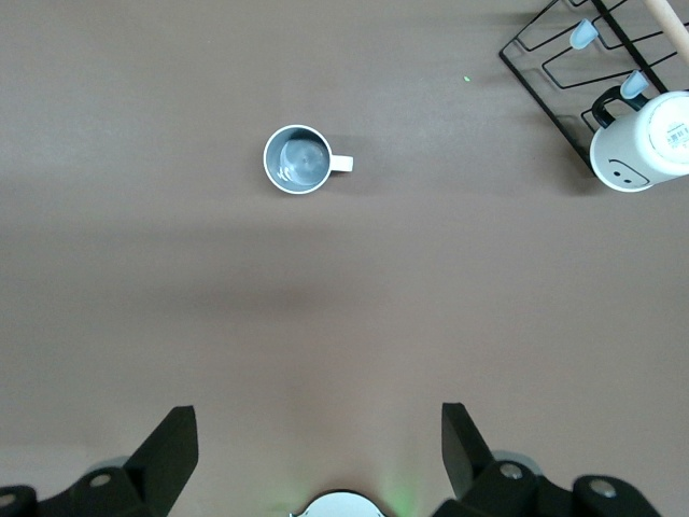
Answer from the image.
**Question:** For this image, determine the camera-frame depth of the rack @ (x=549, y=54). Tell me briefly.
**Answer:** The depth of the rack @ (x=549, y=54) is 551 millimeters.

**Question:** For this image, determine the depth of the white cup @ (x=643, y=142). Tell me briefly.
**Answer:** The depth of the white cup @ (x=643, y=142) is 426 millimeters.

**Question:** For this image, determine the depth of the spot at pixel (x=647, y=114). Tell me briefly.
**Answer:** The depth of the spot at pixel (x=647, y=114) is 422 millimeters.

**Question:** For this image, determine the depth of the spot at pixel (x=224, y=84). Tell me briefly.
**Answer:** The depth of the spot at pixel (x=224, y=84) is 574 millimeters.

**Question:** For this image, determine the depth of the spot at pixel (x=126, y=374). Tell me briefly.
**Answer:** The depth of the spot at pixel (x=126, y=374) is 679 millimeters.

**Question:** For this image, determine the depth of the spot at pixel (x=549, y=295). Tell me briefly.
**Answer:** The depth of the spot at pixel (x=549, y=295) is 626 millimeters.

